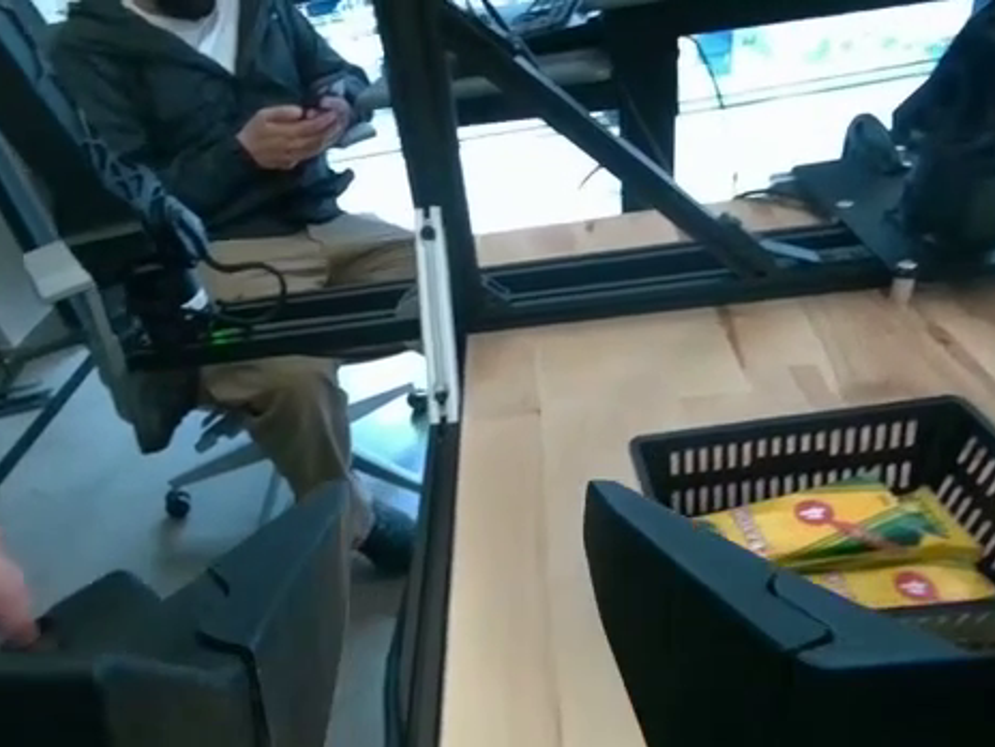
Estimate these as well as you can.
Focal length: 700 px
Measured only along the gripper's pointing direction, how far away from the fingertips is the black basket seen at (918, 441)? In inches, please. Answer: 8.0
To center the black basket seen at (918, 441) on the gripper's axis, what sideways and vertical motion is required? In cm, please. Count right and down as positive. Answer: [+22.8, +8.5]
